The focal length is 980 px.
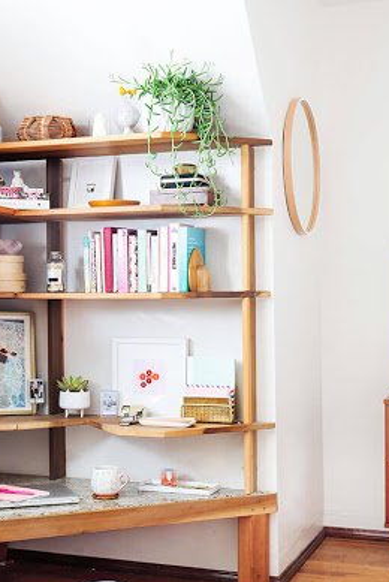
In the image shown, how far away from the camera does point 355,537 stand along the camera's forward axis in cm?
422

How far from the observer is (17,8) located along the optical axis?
3424 mm

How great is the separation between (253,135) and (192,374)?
35.3 inches

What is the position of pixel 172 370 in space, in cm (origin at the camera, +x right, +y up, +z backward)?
(-8, -30, -365)

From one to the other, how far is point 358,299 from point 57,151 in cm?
147

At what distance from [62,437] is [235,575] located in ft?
2.81

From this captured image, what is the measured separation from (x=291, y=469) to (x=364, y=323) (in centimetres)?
82

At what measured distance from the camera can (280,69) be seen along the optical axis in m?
3.61

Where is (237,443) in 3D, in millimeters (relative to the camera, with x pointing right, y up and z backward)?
(157, -562, -3604)

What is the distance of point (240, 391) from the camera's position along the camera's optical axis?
3575mm

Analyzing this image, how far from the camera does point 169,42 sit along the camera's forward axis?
11.0 ft

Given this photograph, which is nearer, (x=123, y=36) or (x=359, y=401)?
(x=123, y=36)

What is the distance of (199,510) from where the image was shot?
341cm

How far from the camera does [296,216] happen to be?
3.74m

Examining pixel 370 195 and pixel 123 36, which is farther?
pixel 370 195

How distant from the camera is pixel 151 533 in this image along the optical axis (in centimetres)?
369

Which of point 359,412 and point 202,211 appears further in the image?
point 359,412

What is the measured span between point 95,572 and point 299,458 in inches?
35.9

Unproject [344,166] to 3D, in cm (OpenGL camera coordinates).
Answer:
(65, 54, -428)

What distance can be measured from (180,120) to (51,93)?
610 millimetres

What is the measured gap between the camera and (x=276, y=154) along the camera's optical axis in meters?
3.57
